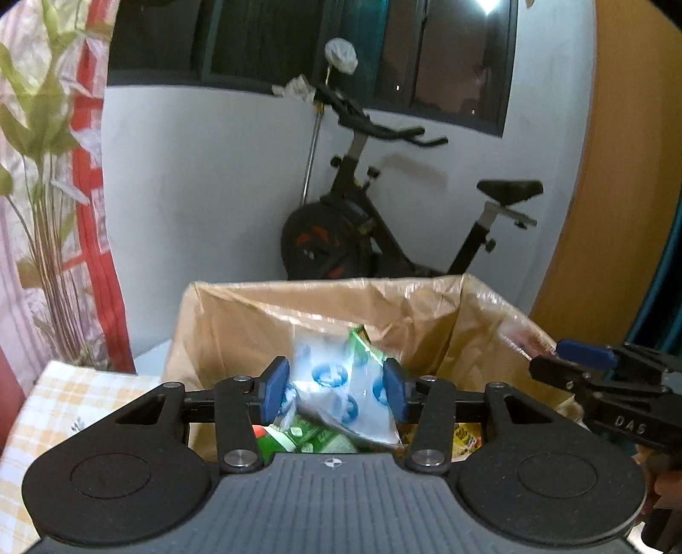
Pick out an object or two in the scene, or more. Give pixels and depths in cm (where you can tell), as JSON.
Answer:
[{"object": "open cardboard box", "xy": [239, 323], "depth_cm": 26.5}, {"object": "exercise bike", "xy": [383, 239], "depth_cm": 123.0}, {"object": "yellow checked tablecloth", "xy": [64, 393]}, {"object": "wooden door", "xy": [617, 212]}]

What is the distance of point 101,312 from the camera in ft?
1.866

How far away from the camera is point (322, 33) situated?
129.5 centimetres

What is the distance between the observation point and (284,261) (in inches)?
59.95

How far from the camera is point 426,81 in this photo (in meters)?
1.235

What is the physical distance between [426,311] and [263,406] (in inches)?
10.04

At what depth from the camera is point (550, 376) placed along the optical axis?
165 mm

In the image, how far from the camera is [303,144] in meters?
1.458

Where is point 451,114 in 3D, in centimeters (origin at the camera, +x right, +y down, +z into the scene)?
(53.0, -79.0, 121.0)

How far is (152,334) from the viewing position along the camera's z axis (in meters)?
1.104

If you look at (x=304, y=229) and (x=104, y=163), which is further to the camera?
(x=304, y=229)

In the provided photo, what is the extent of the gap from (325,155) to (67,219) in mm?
1315

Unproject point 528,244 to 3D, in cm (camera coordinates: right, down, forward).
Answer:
(79.1, -18.6, 111.4)

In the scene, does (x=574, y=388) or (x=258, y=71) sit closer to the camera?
(x=574, y=388)

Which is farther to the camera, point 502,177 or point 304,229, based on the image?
point 304,229

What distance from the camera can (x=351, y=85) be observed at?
1.409 meters

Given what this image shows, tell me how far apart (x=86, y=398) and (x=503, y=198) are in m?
1.168

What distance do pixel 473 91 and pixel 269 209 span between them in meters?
1.089
